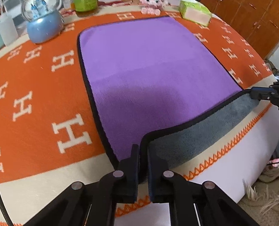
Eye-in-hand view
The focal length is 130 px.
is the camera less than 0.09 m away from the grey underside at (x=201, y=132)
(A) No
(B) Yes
(A) No
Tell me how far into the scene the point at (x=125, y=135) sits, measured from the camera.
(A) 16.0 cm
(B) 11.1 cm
(A) 16.0 cm
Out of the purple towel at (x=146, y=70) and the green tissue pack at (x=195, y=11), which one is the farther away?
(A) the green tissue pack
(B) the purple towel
(A) the green tissue pack
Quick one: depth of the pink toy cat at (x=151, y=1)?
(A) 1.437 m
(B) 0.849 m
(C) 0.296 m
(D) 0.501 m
(C) 0.296 m
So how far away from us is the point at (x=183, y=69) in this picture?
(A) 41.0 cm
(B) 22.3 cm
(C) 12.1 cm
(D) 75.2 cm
(B) 22.3 cm
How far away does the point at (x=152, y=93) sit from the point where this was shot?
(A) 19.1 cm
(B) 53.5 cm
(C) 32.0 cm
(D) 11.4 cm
(A) 19.1 cm
